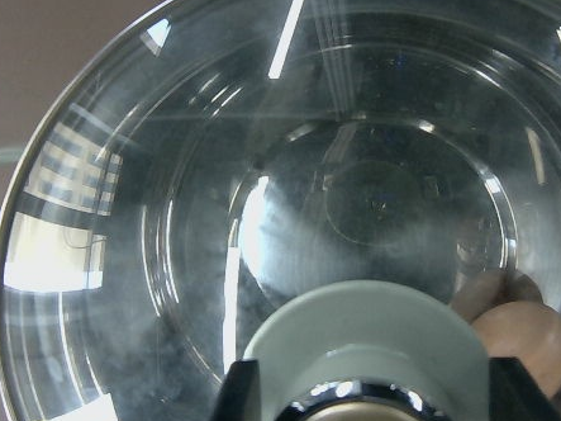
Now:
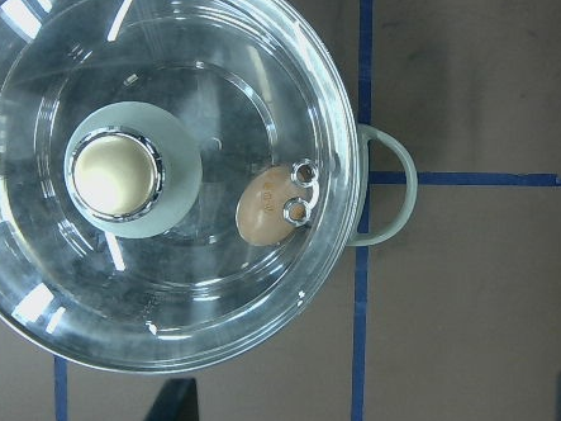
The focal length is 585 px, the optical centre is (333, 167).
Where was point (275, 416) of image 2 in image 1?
out of view
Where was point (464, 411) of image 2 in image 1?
out of view
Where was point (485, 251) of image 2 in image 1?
out of view
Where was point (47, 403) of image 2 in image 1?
out of view
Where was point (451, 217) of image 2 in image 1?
out of view
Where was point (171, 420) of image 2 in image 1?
on the gripper
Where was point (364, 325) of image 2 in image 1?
out of view
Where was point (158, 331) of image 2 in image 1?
out of view
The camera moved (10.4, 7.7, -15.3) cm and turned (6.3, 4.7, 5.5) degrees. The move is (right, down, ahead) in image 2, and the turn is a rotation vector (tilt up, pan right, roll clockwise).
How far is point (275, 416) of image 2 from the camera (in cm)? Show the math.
In image 1: out of view, so can't triangulate
Estimated depth ≈ 47.8 cm
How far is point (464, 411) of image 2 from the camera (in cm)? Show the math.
In image 1: out of view, so can't triangulate
Estimated depth ≈ 47.8 cm
